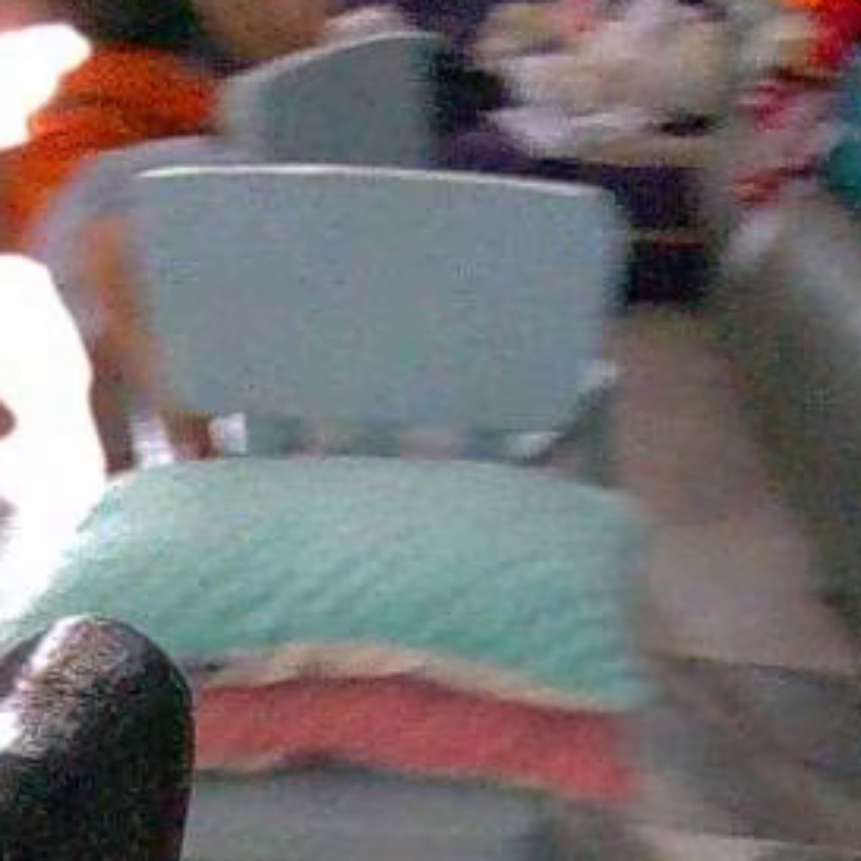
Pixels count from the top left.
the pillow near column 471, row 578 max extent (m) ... 0.383
